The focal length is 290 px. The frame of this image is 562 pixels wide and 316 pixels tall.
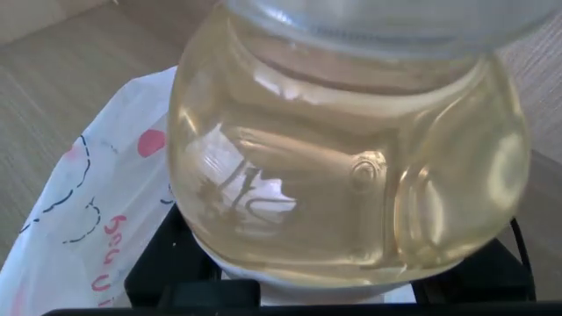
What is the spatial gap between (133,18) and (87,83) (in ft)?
0.52

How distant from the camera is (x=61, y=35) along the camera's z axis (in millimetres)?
451

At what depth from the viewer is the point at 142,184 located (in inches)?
8.36

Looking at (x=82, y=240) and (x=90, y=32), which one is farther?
(x=90, y=32)

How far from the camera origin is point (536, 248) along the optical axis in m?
0.26

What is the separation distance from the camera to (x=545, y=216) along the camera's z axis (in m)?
0.28

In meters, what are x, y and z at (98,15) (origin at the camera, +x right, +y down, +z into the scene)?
(-0.302, -0.232, 0.484)

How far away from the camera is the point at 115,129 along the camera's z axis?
8.16 inches

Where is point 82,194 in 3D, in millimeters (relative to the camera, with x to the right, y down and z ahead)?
(-127, 26, 185)

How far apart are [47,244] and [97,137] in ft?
0.24

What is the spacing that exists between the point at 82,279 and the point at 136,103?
124mm

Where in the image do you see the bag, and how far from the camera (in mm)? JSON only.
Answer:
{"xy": [80, 211], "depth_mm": 182}

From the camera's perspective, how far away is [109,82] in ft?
1.28

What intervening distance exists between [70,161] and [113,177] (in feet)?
0.09

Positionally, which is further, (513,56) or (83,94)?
(83,94)

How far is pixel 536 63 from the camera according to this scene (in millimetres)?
272

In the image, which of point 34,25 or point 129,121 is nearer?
point 129,121

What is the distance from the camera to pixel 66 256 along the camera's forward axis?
17.1 centimetres
